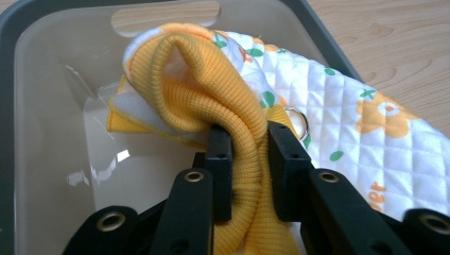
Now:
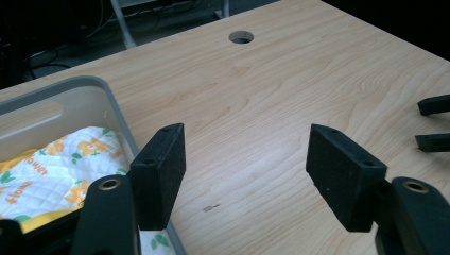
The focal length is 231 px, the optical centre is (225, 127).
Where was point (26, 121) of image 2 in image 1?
[174, 19]
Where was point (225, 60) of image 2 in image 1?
[364, 11]
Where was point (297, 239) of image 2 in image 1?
out of view
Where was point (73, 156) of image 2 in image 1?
hidden
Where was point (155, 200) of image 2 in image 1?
on the gripper
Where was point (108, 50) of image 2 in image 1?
out of view
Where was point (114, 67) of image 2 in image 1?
out of view
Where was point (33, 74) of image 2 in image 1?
out of view
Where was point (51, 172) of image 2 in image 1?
hidden
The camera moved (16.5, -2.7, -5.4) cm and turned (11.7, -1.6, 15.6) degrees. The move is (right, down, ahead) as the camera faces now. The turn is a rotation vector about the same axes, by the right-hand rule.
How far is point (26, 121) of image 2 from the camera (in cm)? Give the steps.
In image 1: (174, 19)
Lens distortion: small
With the camera's turn undone = (174, 19) rotated by (-11.7, 1.6, -15.6) degrees = (165, 87)
Disparity in x = 165 - 26 = 139 px
Pixels from centre = 165 - 225 = -60 px
Depth = (focal length × move right - pixels from centre × move ahead) / disparity = (231 × 16.5 - (-60) × (-5.4)) / 139 = (3811.5 - 324) / 139 = 3487.5 / 139 = 25.1 cm
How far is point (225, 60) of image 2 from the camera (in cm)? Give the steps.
In image 1: (364, 11)
Lens distortion: small
With the camera's turn undone = (364, 11) rotated by (-11.7, 1.6, -15.6) degrees = (332, 33)
Disparity in x = 332 - 225 = 107 px
Pixels from centre = 332 - 225 = 107 px
Depth = (focal length × move right - pixels from centre × move ahead) / disparity = (231 × 16.5 - 107 × (-5.4)) / 107 = (3811.5 - (-577.8)) / 107 = 4389.3 / 107 = 41.0 cm
